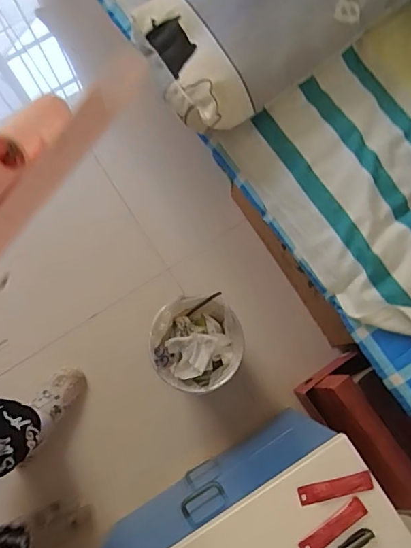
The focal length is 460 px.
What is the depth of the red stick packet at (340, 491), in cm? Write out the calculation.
Endpoints: (298, 497), (373, 480)
Actual size ≈ 10.0 cm
Apparent size = √((373 - 298)² + (497 - 480)²) = 77 px
Distance = focal length · actual size / apparent size = 460 · 10.0 / 77 = 59.7 cm
